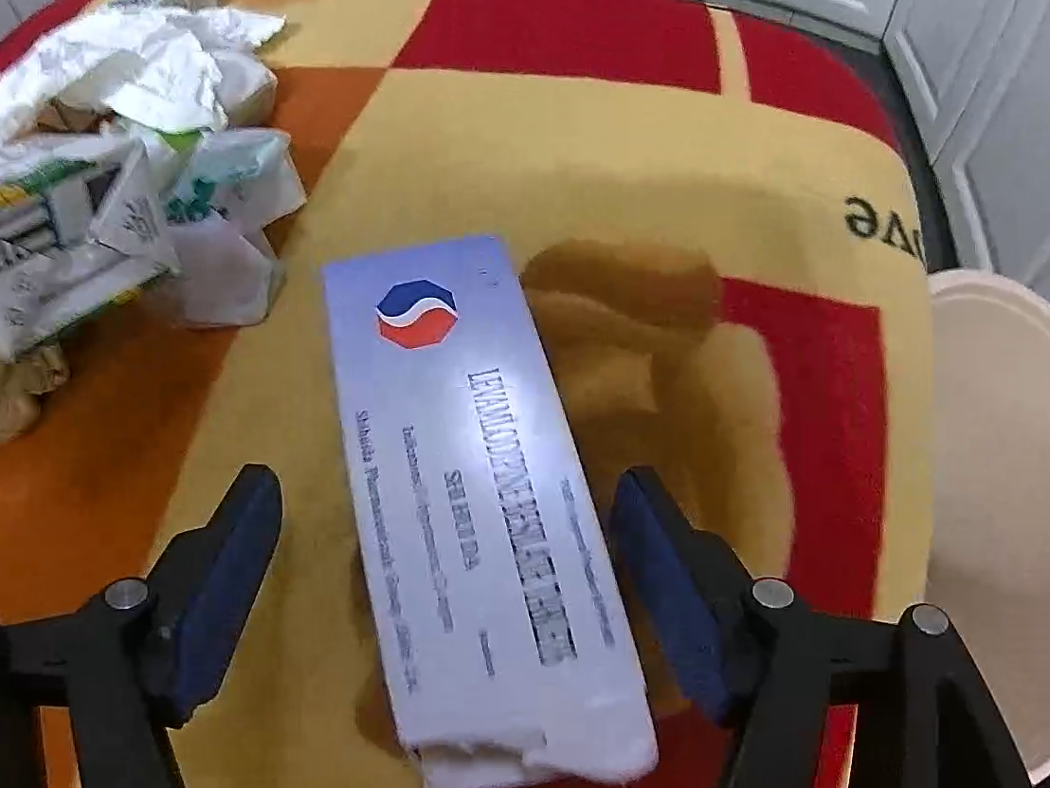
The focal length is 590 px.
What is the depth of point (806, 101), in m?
0.183
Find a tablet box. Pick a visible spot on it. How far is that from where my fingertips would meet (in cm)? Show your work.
Where the fingertips would meet: at (443, 488), depth ≈ 12.9 cm
Tablet box: at (486, 498), depth ≈ 10.4 cm
Forward = object depth − fingertip depth = 10.4 − 12.9 = -2.5 cm
Right of the fingertips ≈ 0.8 cm
Down from the fingertips ≈ -0.5 cm
Distance = √(forward² + right² + down²) = √((-2.5)² + 0.8² + (-0.5)²) = 2.7 cm
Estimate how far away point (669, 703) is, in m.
0.098
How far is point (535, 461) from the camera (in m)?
0.107
